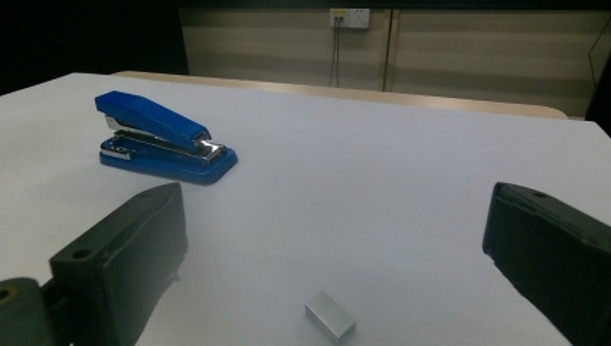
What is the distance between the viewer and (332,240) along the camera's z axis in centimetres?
20.6

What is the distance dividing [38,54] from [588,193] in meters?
1.132

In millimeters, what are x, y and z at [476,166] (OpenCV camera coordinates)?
(147, -5, 268)

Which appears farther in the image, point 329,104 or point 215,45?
point 215,45

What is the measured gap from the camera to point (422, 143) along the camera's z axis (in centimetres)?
30.6

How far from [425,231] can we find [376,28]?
1.355m

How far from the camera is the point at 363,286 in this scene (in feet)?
0.577

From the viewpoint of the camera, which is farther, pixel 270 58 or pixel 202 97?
pixel 270 58

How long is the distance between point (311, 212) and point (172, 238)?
6.05 inches

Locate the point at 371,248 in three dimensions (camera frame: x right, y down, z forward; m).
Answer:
(0.042, 0.048, 0.198)

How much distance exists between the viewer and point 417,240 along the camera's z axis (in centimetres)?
20.3

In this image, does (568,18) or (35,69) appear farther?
(568,18)

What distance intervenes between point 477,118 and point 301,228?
254 millimetres

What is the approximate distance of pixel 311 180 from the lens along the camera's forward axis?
0.263 meters

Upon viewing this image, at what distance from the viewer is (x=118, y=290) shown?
61mm

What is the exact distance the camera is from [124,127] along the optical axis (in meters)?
0.293

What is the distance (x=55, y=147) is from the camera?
332 millimetres

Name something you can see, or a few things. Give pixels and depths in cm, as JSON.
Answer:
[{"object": "wall socket", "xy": [349, 18], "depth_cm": 135.9}, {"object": "stapler", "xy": [162, 142], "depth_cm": 28.0}]
